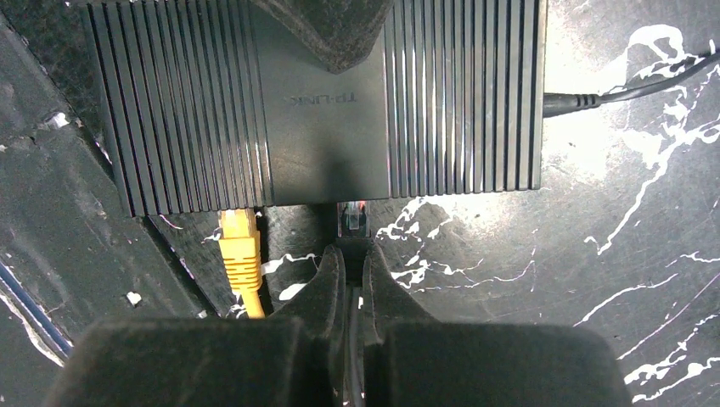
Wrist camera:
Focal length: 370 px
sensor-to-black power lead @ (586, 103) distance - 142 mm
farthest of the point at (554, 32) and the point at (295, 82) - The point at (554, 32)
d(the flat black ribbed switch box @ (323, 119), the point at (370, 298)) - 59 mm
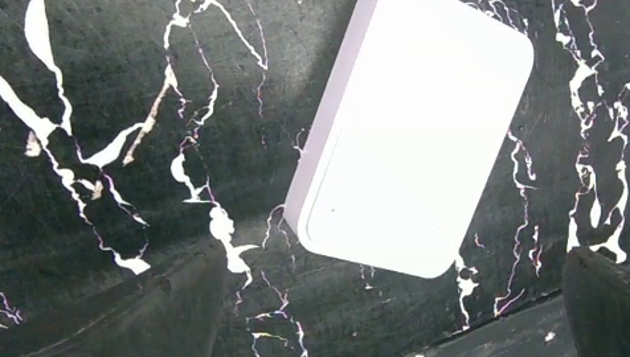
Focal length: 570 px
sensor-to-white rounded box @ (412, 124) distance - 207 mm
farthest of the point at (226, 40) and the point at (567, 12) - The point at (567, 12)
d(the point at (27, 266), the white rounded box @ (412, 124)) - 141 mm
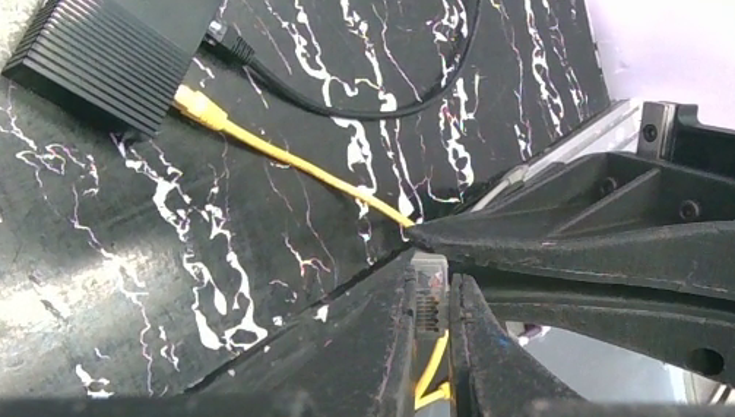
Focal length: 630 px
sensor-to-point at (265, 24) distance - 406 mm
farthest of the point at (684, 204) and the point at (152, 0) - The point at (152, 0)
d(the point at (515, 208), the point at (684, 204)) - 49 mm
